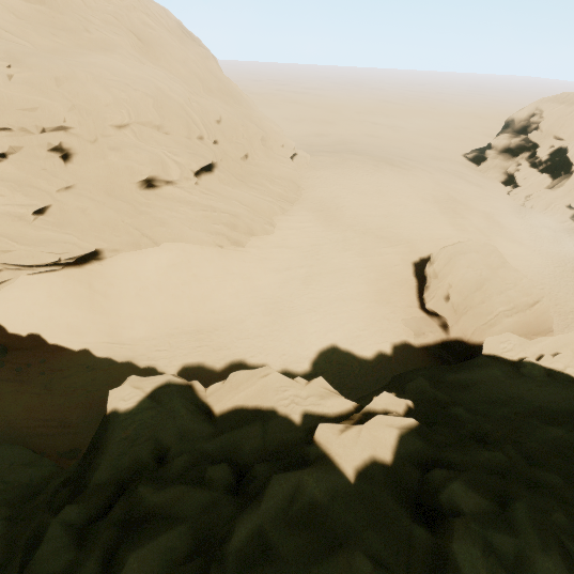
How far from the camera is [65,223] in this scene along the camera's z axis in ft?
69.2

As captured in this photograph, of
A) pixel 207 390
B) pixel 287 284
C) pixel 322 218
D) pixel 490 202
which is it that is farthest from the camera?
pixel 490 202

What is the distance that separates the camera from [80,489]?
735 centimetres

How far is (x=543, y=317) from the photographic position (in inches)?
1009

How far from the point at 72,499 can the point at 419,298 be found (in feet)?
87.6

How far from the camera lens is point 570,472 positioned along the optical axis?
8184mm

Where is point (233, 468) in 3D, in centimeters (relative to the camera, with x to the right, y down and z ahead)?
(-107, 366, 709)

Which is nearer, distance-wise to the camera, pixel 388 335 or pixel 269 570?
pixel 269 570

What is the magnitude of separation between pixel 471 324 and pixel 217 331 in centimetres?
1811

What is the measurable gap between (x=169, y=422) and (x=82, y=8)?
3133cm

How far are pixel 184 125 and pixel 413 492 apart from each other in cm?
2767

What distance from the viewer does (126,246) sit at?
76.8 ft

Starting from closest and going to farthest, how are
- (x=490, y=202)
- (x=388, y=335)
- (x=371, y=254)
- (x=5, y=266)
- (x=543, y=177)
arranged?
(x=5, y=266), (x=388, y=335), (x=371, y=254), (x=490, y=202), (x=543, y=177)

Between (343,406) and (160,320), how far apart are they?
18.2 metres

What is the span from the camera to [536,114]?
6527cm

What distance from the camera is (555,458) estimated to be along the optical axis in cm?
870

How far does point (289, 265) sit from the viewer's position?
2880cm

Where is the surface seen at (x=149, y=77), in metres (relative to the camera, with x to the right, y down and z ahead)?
(-10.17, -15.52, 24.90)

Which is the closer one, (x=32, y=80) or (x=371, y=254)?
(x=32, y=80)

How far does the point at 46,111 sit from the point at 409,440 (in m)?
24.7

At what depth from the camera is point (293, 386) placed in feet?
27.7

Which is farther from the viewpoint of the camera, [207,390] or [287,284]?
[287,284]

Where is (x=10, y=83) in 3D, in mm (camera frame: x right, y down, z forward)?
(-15477, -11395, 19007)
